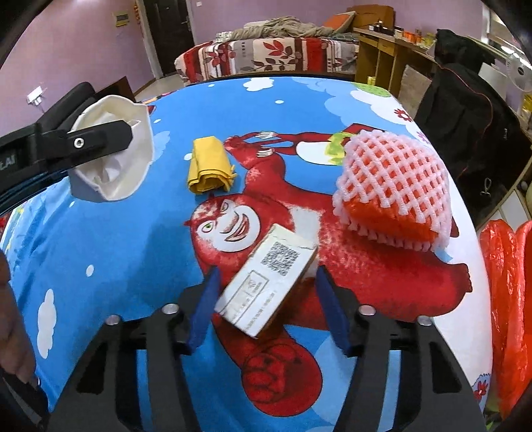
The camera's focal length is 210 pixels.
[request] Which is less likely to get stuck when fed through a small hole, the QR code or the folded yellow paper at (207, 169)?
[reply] the QR code
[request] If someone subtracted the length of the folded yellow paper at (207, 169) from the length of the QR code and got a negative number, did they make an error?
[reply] no
